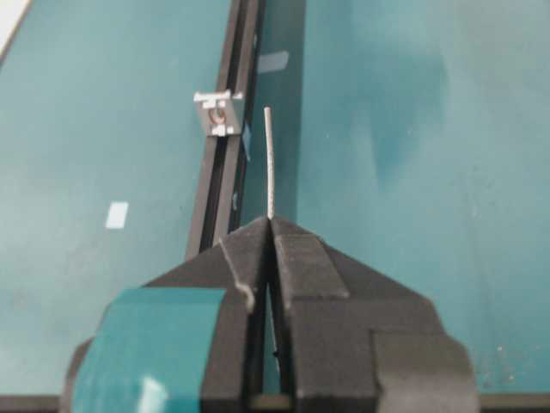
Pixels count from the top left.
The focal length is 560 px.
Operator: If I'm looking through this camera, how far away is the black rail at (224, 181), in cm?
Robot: 28.4 cm
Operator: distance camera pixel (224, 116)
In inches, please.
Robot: 11.5 in
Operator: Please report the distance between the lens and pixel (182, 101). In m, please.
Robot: 0.379 m
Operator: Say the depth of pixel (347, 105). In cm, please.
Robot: 35.8 cm
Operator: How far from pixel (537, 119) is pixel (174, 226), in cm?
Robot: 22.3 cm
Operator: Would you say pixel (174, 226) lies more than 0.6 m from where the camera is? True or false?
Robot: false
